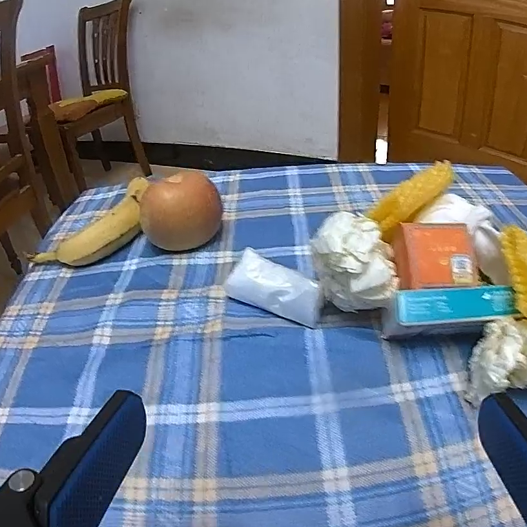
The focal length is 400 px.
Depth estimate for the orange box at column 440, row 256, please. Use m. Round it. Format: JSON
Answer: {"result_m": 0.23}
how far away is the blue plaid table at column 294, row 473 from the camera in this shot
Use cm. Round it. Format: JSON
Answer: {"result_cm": 18}
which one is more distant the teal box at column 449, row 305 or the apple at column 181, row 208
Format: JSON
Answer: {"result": "apple"}
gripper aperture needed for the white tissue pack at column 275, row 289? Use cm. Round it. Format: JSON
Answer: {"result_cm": 3}
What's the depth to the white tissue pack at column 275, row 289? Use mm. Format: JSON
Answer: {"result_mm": 261}
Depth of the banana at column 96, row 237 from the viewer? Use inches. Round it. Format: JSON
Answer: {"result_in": 12}
